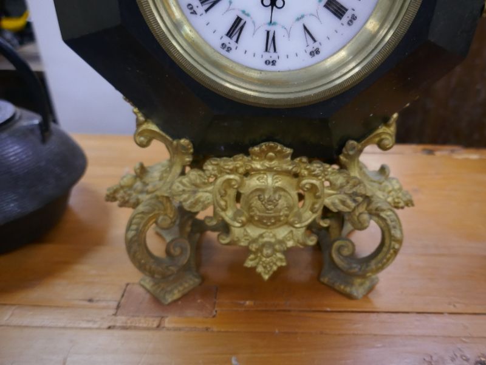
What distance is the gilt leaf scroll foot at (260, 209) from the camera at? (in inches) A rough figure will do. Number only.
14
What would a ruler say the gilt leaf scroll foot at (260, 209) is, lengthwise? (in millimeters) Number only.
170
